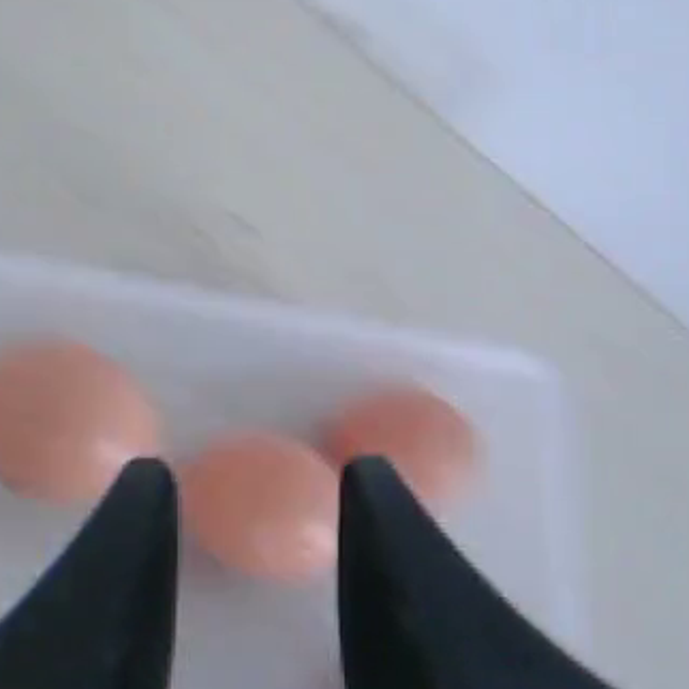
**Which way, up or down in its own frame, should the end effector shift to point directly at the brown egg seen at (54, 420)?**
down

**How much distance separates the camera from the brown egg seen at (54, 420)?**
28.0 cm

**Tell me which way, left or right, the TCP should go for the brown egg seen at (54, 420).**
left

